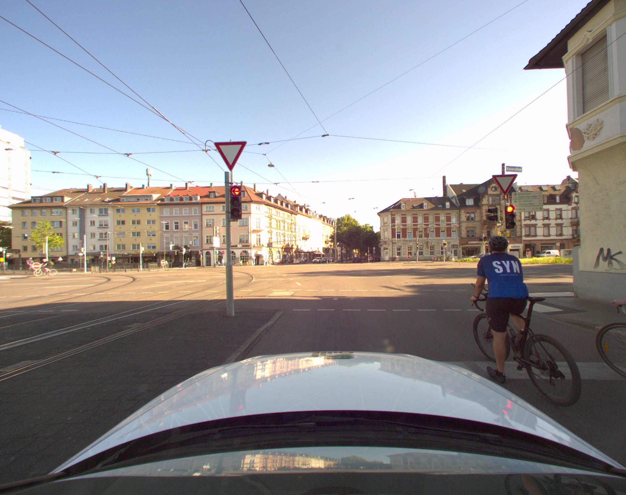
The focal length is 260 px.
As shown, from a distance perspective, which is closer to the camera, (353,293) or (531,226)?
(353,293)

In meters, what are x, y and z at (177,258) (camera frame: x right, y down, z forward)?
(-30.52, 2.48, 60.54)

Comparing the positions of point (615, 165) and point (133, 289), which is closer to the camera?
point (615, 165)

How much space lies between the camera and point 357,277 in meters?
16.6

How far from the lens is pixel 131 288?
1323 centimetres

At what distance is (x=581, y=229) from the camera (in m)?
6.99

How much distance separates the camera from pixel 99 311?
747cm

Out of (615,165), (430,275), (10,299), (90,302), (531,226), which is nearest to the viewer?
(615,165)

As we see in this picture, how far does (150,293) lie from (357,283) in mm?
9255

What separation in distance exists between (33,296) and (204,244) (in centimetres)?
5003

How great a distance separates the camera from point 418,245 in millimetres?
55860

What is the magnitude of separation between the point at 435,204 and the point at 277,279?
2077 inches

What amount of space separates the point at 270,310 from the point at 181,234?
60.6 metres

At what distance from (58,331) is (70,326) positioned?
0.40m

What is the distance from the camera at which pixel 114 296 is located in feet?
35.1

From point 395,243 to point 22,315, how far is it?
183 ft

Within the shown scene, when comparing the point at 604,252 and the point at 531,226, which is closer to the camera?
the point at 604,252

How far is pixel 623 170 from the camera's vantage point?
5860 mm

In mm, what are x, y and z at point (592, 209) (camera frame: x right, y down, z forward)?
(7834, -1046, 6702)

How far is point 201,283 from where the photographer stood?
14673 millimetres

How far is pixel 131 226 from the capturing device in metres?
61.5

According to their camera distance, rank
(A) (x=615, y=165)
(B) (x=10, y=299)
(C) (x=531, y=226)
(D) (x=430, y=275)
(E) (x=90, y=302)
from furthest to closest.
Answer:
(C) (x=531, y=226) → (D) (x=430, y=275) → (B) (x=10, y=299) → (E) (x=90, y=302) → (A) (x=615, y=165)

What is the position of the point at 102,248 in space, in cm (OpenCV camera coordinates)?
(-4757, 23, 6187)
